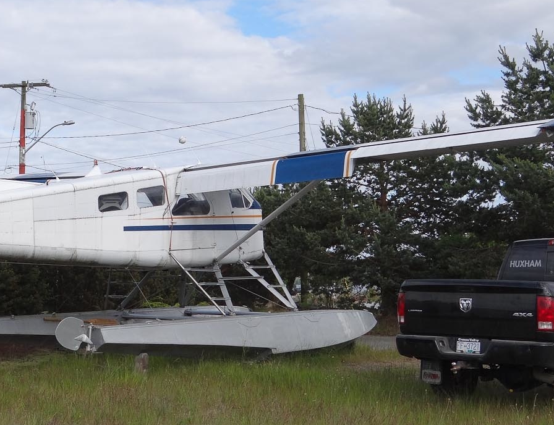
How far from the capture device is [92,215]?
12333 mm

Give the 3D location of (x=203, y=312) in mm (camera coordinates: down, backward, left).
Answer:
(1781, -14416, 1308)

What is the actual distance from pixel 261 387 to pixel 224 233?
4878 mm

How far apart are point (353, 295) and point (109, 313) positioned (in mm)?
9273

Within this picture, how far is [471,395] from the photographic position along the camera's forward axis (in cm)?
992

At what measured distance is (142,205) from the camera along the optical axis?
13292mm

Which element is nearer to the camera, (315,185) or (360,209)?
(315,185)

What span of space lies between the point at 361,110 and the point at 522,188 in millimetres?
5453

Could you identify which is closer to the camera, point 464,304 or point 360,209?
point 464,304

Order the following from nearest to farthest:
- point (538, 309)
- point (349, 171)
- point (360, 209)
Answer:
point (538, 309)
point (349, 171)
point (360, 209)

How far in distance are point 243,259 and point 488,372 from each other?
6.61m

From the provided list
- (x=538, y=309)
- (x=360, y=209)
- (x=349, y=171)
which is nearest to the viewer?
(x=538, y=309)

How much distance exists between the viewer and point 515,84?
64.4 feet

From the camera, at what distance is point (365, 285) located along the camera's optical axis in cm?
2038

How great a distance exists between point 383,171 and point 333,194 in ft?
4.73

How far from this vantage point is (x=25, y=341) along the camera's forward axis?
43.5 ft

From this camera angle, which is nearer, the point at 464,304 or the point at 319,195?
the point at 464,304

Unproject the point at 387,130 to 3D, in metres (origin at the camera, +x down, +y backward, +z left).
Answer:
(-2.16, -21.52, -2.87)

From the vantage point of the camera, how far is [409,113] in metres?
22.3

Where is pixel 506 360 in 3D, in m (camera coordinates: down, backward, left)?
(1.46, -8.24, -2.26)

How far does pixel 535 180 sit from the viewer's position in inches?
689

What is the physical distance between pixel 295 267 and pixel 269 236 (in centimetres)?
111

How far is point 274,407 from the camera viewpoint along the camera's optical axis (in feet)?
29.2
